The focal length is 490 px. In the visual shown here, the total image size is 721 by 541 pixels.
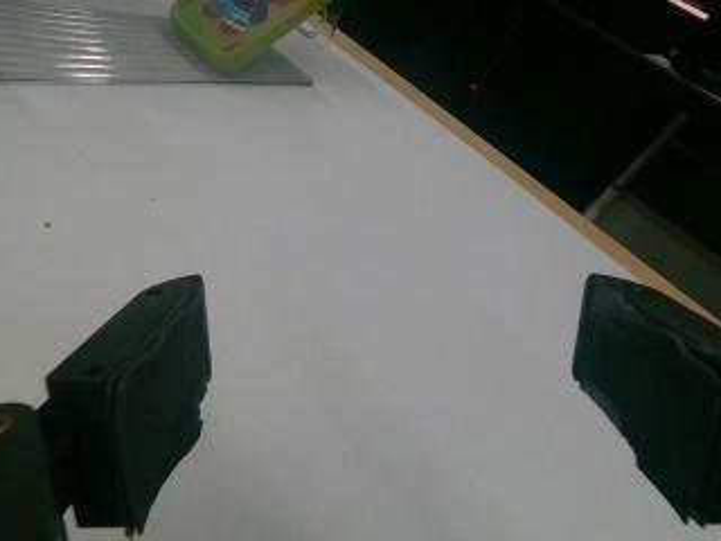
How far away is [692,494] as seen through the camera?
7.0 cm

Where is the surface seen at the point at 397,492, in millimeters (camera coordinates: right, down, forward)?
(13, 80, 176)

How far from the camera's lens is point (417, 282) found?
270mm

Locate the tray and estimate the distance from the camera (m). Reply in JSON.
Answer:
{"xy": [77, 43], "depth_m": 0.295}

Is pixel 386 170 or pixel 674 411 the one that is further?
pixel 386 170

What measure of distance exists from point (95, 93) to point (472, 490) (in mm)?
277

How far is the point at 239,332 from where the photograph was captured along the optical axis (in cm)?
19.6

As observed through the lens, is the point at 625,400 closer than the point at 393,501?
Yes

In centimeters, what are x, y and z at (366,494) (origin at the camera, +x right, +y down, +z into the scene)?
(0.2, 7.8, 17.0)

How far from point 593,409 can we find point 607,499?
5.1 centimetres

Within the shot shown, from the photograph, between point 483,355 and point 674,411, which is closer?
point 674,411

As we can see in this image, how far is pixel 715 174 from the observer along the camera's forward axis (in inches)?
57.32

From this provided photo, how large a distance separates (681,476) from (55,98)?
30.1 centimetres

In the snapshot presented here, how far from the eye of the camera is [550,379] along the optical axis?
25.8cm

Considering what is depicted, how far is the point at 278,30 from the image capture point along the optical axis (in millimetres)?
341

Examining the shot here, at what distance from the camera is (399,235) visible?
0.972 feet

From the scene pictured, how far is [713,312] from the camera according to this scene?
60.53 inches

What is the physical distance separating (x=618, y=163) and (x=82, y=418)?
1731 millimetres
